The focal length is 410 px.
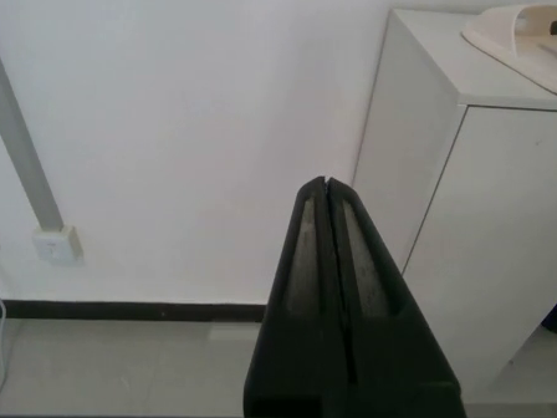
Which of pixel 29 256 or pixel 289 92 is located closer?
pixel 289 92

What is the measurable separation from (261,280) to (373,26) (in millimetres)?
526

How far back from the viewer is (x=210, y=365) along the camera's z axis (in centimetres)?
85.4

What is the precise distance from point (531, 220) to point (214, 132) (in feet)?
1.451

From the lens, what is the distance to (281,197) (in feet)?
2.322

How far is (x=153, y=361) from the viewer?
0.850 metres

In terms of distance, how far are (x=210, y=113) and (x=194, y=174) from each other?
4.51 inches

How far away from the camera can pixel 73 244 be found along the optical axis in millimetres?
748

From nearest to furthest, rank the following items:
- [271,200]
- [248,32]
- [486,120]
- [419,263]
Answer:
1. [486,120]
2. [419,263]
3. [248,32]
4. [271,200]

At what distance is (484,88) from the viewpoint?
322 mm

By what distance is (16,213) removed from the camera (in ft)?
2.344

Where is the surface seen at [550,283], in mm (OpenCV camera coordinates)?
(333, 91, 479)

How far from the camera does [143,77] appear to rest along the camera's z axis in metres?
0.573

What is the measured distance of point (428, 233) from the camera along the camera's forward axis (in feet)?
1.338

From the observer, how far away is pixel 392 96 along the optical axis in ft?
1.613

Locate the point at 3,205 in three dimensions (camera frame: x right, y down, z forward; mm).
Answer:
(-472, -5, 704)

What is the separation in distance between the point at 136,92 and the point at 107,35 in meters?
0.081

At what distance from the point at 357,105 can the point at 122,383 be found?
69.8 cm

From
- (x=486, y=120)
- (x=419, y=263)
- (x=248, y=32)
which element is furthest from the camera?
(x=248, y=32)

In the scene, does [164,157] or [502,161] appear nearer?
[502,161]

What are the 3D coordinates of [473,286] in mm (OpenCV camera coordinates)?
(233, 93, 474)

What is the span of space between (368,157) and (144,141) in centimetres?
34.4

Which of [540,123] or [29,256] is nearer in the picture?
[540,123]
